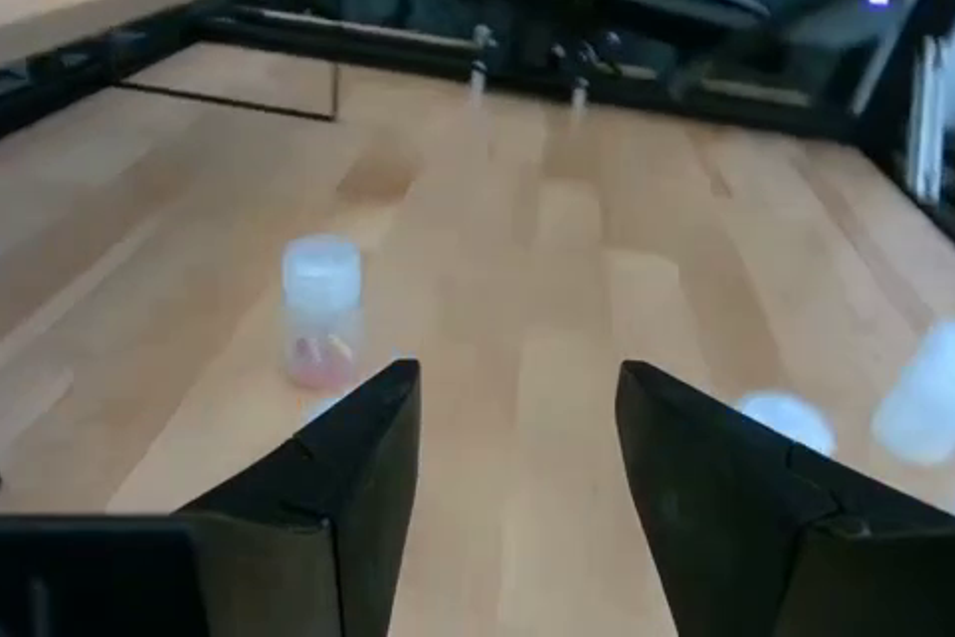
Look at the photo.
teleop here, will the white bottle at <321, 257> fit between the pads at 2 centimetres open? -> no
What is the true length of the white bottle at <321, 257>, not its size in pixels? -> approximately 6.9 centimetres
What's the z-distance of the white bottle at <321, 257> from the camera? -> approximately 26.5 centimetres
